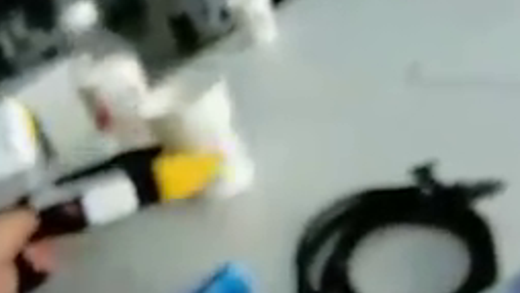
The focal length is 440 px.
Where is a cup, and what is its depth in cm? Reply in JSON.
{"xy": [187, 111], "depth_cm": 28.5}
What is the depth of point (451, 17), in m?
0.497
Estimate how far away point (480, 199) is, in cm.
20.7
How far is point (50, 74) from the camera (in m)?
1.708
